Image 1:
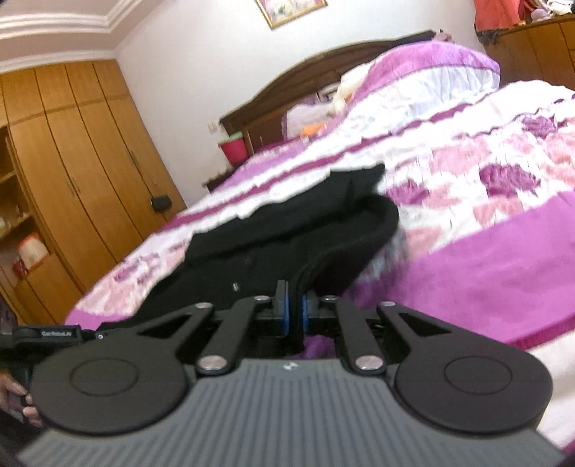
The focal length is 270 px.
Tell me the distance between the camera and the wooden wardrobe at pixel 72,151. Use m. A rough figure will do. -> 1.7 m
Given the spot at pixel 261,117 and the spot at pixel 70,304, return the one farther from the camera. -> The spot at pixel 261,117
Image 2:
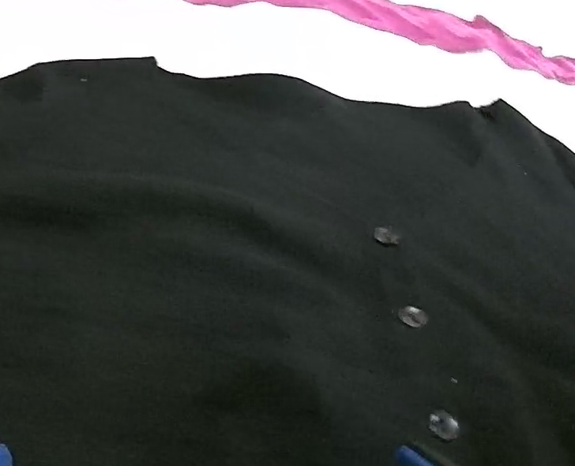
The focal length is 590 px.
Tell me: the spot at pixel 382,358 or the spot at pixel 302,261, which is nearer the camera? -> The spot at pixel 382,358
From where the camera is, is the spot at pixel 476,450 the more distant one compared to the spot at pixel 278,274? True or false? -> False
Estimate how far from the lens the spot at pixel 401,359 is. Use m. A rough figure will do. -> 0.2 m
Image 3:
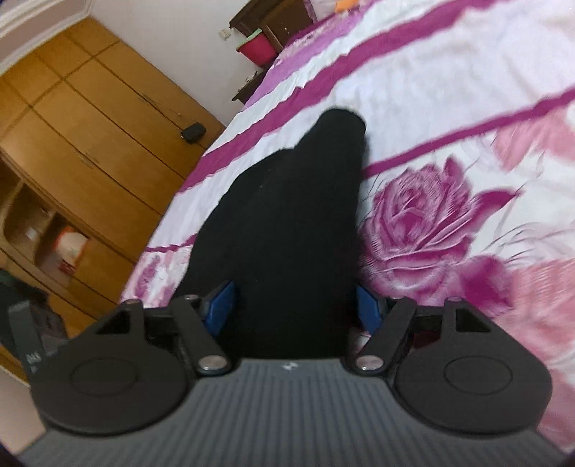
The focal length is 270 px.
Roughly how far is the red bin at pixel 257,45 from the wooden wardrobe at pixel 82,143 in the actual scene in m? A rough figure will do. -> 1.5 m
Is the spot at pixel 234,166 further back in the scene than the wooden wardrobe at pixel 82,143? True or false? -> False
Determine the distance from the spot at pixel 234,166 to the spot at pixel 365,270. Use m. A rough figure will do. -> 0.4 m
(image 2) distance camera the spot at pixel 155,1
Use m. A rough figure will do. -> 0.5 m
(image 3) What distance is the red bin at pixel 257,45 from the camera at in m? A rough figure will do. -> 1.6 m
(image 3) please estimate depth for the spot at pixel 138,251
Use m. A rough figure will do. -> 1.7 m
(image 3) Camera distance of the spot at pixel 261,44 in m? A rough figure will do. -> 1.6 m
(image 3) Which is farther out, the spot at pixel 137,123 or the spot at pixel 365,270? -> The spot at pixel 137,123
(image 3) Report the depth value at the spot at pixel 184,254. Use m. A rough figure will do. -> 0.4 m
